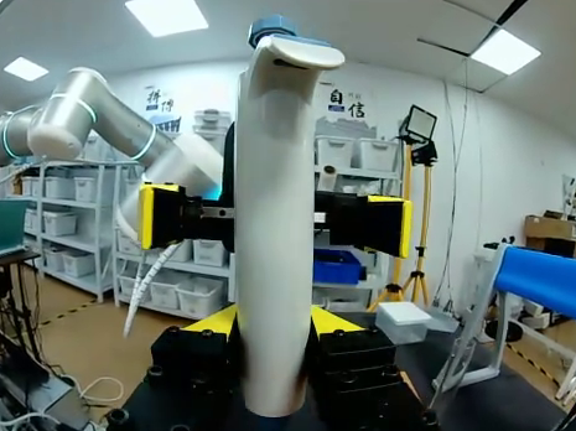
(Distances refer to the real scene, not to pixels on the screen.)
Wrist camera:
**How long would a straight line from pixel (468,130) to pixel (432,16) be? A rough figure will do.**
Approx. 1.4 m

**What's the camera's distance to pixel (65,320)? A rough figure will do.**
Approx. 1.4 m

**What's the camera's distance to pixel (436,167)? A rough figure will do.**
Approx. 2.3 m

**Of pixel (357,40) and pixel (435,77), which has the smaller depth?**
Pixel (357,40)

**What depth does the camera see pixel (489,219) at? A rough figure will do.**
Approx. 2.3 m

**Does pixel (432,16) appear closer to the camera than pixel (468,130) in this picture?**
Yes

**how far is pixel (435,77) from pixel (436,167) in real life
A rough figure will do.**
Approx. 1.1 m

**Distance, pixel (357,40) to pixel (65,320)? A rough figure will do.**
Approx. 3.6 m

